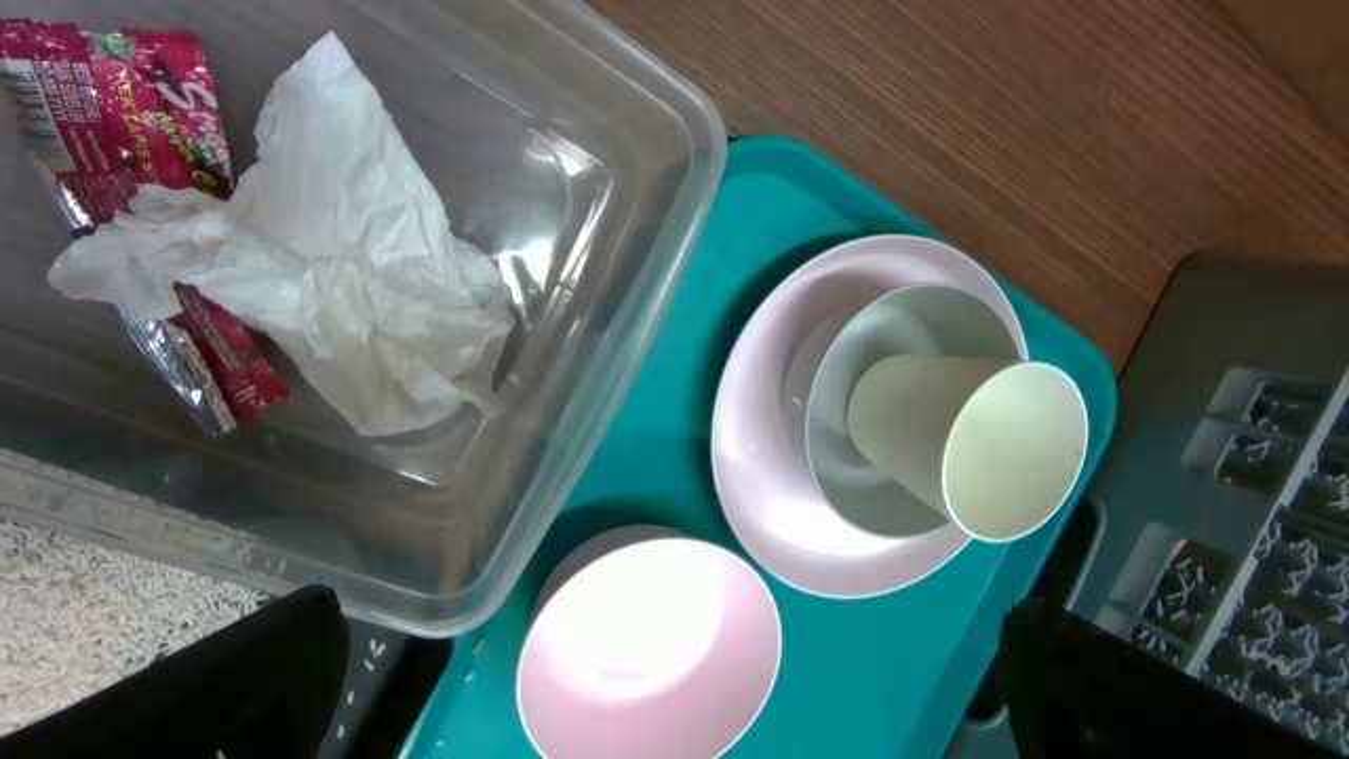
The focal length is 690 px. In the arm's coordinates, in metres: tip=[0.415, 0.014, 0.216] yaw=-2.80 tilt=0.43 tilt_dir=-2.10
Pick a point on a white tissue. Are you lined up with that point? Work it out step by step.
White tissue: pixel (338, 275)
Where the gripper would land: (507, 370)
Offset right in the picture ≈ -0.061 m
Offset up in the picture ≈ 0.043 m
Picture right, in the arm's axes = (cos(yaw), sin(yaw)) = (cos(-2.80), sin(-2.80)) = (-0.942, -0.335)
Picture up, in the arm's axes = (-sin(yaw), cos(yaw)) = (0.335, -0.942)
Move = offset right * picture right + offset up * picture up = -0.061 * (-0.942, -0.335) + 0.043 * (0.335, -0.942) = (0.072, -0.020) m
Target = tip + move = (0.415, 0.014) + (0.072, -0.020) = (0.487, -0.006) m
Length of the move = sqrt(0.072^2 + (-0.020)^2) = 0.075 m
Lined up (within 0.02 m)? 0.075 >= 0.02, so no
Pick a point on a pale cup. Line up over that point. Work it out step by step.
Pale cup: pixel (979, 431)
Where the gripper would land: (507, 370)
Offset right in the picture ≈ 0.175 m
Offset up in the picture ≈ -0.018 m
Picture right, in the arm's axes = (cos(yaw), sin(yaw)) = (cos(-2.80), sin(-2.80)) = (-0.942, -0.335)
Picture up, in the arm's axes = (-sin(yaw), cos(yaw)) = (0.335, -0.942)
Move = offset right * picture right + offset up * picture up = 0.175 * (-0.942, -0.335) + (-0.018) * (0.335, -0.942) = (-0.171, -0.042) m
Target = tip + move = (0.415, 0.014) + (-0.171, -0.042) = (0.244, -0.028) m
Length of the move = sqrt((-0.171)^2 + (-0.042)^2) = 0.176 m
Lined up already (within 0.02 m)? 0.176 >= 0.02, so no
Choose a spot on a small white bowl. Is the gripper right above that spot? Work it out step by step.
Small white bowl: pixel (650, 654)
Where the gripper would land: (507, 370)
Offset right in the picture ≈ 0.063 m
Offset up in the picture ≈ -0.145 m
Picture right, in the arm's axes = (cos(yaw), sin(yaw)) = (cos(-2.80), sin(-2.80)) = (-0.942, -0.335)
Picture up, in the arm's axes = (-sin(yaw), cos(yaw)) = (0.335, -0.942)
Move = offset right * picture right + offset up * picture up = 0.063 * (-0.942, -0.335) + (-0.145) * (0.335, -0.942) = (-0.108, 0.115) m
Target = tip + move = (0.415, 0.014) + (-0.108, 0.115) = (0.307, 0.129) m
Length of the move = sqrt((-0.108)^2 + 0.115^2) = 0.158 m
Lined up (within 0.02 m)? 0.158 >= 0.02, so no
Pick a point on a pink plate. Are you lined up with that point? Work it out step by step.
Pink plate: pixel (770, 485)
Where the gripper would land: (507, 370)
Offset right in the picture ≈ 0.126 m
Offset up in the picture ≈ -0.063 m
Picture right, in the arm's axes = (cos(yaw), sin(yaw)) = (cos(-2.80), sin(-2.80)) = (-0.942, -0.335)
Picture up, in the arm's axes = (-sin(yaw), cos(yaw)) = (0.335, -0.942)
Move = offset right * picture right + offset up * picture up = 0.126 * (-0.942, -0.335) + (-0.063) * (0.335, -0.942) = (-0.140, 0.017) m
Target = tip + move = (0.415, 0.014) + (-0.140, 0.017) = (0.275, 0.031) m
Length of the move = sqrt((-0.140)^2 + 0.017^2) = 0.141 m
Lined up (within 0.02 m)? 0.141 >= 0.02, so no
